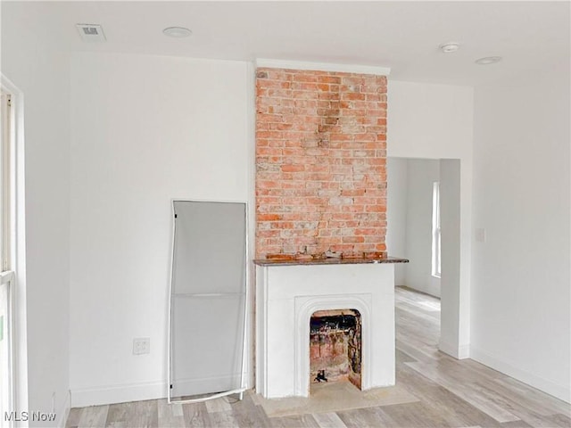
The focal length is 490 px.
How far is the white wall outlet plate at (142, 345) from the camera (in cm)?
370.9
